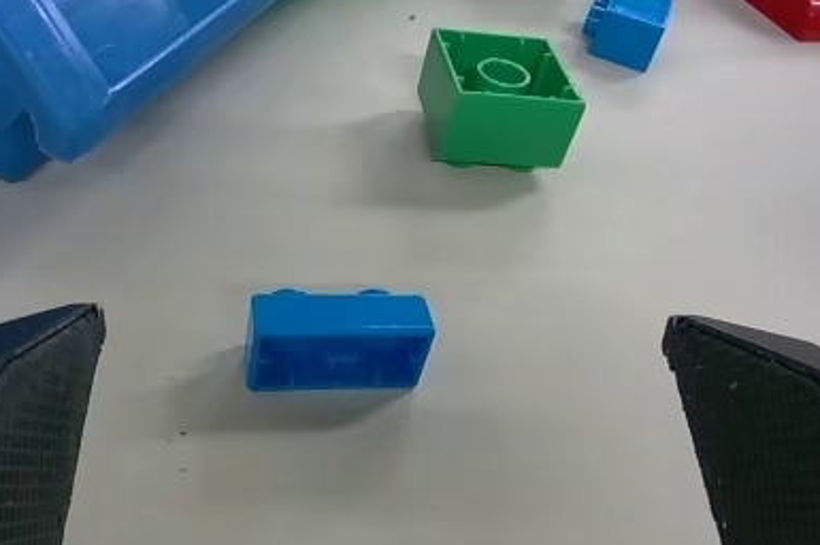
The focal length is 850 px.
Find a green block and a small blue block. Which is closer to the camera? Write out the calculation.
Green block: at (501, 101), depth ≈ 19.7 cm
Small blue block: at (312, 341), depth ≈ 14.5 cm
Depths: 14.5 < 19.7
Answer: small blue block
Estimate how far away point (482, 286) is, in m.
0.182
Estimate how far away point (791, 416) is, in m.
0.078
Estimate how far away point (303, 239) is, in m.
0.183
